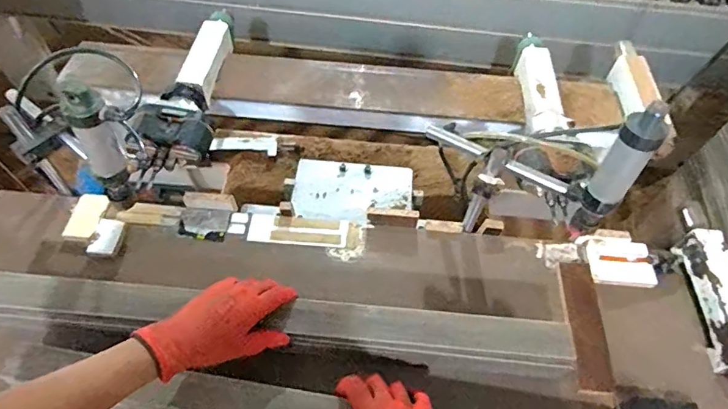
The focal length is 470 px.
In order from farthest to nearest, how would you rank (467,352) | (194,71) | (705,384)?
(194,71) → (705,384) → (467,352)

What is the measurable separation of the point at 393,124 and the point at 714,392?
69.0cm

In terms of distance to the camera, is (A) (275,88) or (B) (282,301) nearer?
(B) (282,301)

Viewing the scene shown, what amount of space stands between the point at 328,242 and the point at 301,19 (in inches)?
36.69

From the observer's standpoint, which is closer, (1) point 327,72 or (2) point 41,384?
(2) point 41,384

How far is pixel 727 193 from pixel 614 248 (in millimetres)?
690

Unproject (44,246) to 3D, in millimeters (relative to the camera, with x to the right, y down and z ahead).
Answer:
(-493, 65, 720)

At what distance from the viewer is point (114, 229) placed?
2.439 feet

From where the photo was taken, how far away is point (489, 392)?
668 millimetres

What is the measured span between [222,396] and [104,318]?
0.178 meters

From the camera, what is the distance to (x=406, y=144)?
1232 mm

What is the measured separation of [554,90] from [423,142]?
0.367 m

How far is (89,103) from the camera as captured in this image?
0.559 meters

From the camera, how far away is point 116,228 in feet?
2.445

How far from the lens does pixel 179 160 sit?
0.822m

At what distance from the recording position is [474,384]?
0.670m

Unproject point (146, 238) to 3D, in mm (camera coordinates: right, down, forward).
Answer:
(-350, 53, 751)

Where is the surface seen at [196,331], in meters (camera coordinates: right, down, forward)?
(-0.188, 0.142, 0.530)

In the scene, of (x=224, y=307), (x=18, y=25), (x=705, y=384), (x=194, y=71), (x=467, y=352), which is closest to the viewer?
(x=224, y=307)

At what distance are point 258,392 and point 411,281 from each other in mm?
276

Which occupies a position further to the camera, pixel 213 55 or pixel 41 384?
pixel 213 55

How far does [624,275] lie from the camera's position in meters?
0.748

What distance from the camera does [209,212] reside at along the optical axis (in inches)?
30.42
